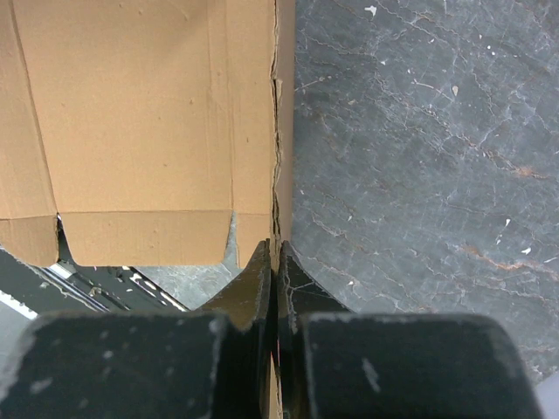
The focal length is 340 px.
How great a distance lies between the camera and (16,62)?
0.294 m

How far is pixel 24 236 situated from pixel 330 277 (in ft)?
1.065

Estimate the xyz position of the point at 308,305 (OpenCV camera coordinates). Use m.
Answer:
(0.007, 0.022, 0.081)

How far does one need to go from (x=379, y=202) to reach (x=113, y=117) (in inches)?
10.86

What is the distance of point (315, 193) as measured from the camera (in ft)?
1.164

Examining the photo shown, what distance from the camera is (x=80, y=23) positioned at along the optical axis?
290 millimetres

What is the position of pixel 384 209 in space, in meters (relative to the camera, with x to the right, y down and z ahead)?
(0.113, -0.002, 0.364)

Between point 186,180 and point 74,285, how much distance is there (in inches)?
7.02

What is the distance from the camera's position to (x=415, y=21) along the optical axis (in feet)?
1.010

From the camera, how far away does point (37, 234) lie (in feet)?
1.128

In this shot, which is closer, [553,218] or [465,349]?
[465,349]

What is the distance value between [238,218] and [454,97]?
0.805ft

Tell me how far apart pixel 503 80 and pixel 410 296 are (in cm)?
24.7

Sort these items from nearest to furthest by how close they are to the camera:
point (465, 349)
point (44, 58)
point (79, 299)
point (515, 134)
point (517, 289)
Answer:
point (465, 349) → point (44, 58) → point (515, 134) → point (79, 299) → point (517, 289)

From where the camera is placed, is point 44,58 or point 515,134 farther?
point 515,134

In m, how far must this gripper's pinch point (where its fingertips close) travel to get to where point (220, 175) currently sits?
0.204

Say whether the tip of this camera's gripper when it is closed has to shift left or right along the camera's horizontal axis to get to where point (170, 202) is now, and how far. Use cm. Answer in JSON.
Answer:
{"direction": "left", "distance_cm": 10.8}

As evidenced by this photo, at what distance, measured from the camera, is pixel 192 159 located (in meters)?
0.332

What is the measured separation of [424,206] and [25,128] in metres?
0.400

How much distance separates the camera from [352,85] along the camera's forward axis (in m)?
0.323

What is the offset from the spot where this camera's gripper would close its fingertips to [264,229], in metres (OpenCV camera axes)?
(-0.014, 0.002, 0.206)

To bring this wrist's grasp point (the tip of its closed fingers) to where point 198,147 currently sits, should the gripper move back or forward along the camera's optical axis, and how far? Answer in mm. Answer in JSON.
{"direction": "forward", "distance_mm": 179}

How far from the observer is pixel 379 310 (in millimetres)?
405

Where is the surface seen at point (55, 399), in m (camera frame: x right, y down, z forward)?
(-0.020, 0.017, 0.030)

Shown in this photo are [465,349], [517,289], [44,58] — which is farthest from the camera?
[517,289]

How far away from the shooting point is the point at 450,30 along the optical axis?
312 mm

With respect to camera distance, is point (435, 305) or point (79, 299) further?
point (435, 305)
